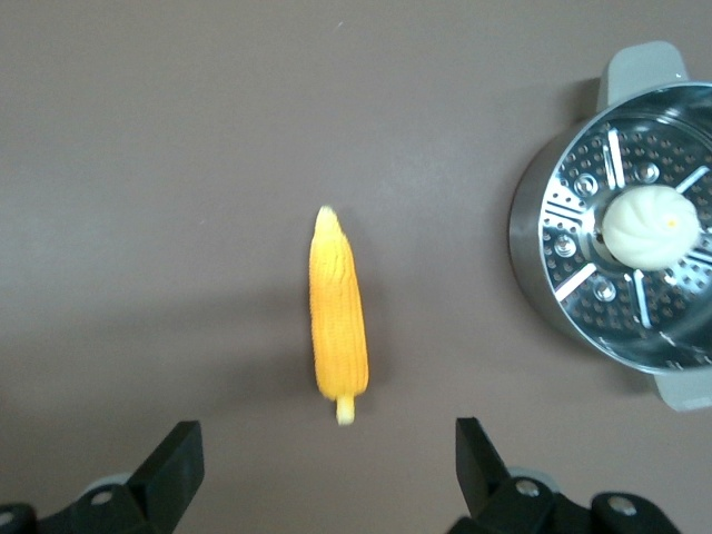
### How far must you still advance to be level with the corn?
Options: 49.1 centimetres | 23.1 centimetres
23.1 centimetres

### As viewed from the wrist camera, by how much is the corn above or below the gripper's line?
up by 0.5 centimetres

